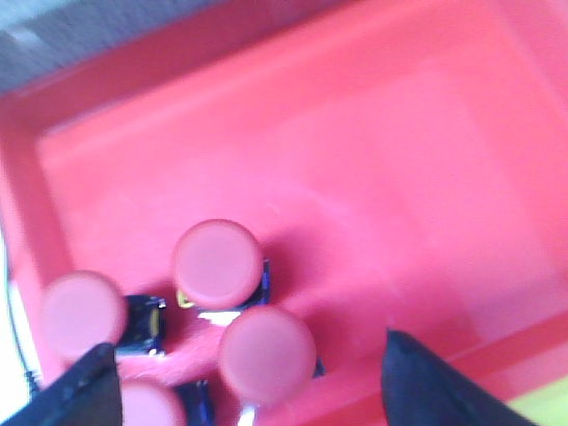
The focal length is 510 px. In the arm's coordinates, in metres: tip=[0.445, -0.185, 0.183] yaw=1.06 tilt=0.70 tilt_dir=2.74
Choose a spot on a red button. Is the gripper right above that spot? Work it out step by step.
Red button: pixel (266, 348)
Going straight down, the gripper lands at: (279, 393)
Offset right in the image ~ -0.005 m
Offset up in the image ~ 0.017 m
Image right, in the arm's axes = (cos(yaw), sin(yaw)) = (cos(1.06), sin(1.06)) = (0.489, 0.872)
Image up, in the arm's axes = (-sin(yaw), cos(yaw)) = (-0.872, 0.489)
Move = offset right * image right + offset up * image up = -0.005 * (0.489, 0.872) + 0.017 * (-0.872, 0.489) = (-0.017, 0.004) m
Goal = tip + move = (0.445, -0.185) + (-0.017, 0.004) = (0.428, -0.181) m
Distance to move = sqrt((-0.017)**2 + 0.004**2) = 0.017 m
Lined up (within 0.02 m)? 0.017 < 0.02, so yes
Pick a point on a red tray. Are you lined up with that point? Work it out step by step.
Red tray: pixel (390, 140)
Going straight down, the gripper lands at: (279, 393)
Offset right in the image ~ 0.066 m
Offset up in the image ~ 0.140 m
Image right, in the arm's axes = (cos(yaw), sin(yaw)) = (cos(1.06), sin(1.06)) = (0.489, 0.872)
Image up, in the arm's axes = (-sin(yaw), cos(yaw)) = (-0.872, 0.489)
Move = offset right * image right + offset up * image up = 0.066 * (0.489, 0.872) + 0.140 * (-0.872, 0.489) = (-0.090, 0.126) m
Goal = tip + move = (0.445, -0.185) + (-0.090, 0.126) = (0.355, -0.059) m
Distance to move = sqrt((-0.090)**2 + 0.126**2) = 0.155 m
Lined up (within 0.02 m)? 0.155 >= 0.02, so no
